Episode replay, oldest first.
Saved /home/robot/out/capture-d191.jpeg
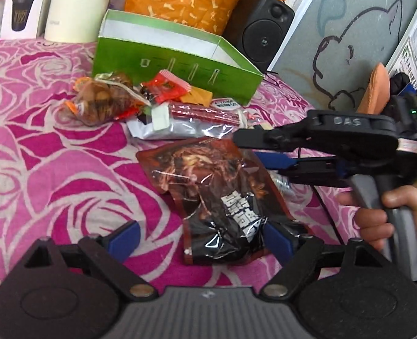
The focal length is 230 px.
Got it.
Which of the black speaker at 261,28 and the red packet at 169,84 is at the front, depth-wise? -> red packet
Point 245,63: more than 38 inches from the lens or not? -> No
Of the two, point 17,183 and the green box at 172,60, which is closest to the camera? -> point 17,183
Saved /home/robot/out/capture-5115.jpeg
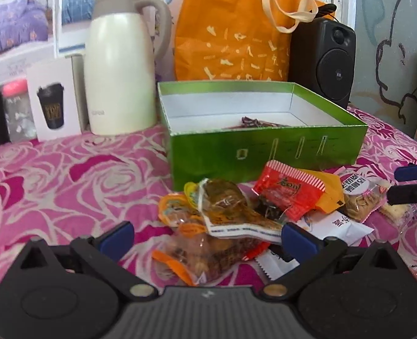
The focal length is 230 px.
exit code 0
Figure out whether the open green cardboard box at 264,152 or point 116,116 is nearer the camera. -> open green cardboard box at 264,152
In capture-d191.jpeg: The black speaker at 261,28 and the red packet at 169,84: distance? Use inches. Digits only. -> 13.6
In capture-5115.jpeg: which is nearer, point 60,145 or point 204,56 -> point 60,145
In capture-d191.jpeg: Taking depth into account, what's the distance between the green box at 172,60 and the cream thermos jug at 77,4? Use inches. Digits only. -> 9.7
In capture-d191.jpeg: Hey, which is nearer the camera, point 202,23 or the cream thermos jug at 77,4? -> cream thermos jug at 77,4
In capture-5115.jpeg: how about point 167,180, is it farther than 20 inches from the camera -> No
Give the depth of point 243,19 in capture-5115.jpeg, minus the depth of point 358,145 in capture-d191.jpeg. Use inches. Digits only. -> 8.3
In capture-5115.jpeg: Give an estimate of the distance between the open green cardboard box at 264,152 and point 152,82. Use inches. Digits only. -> 9.2
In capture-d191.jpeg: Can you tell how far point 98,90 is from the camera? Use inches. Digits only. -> 7.3
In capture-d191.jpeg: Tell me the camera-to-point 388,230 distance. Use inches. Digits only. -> 5.8
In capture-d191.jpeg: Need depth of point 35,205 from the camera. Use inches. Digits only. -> 4.6
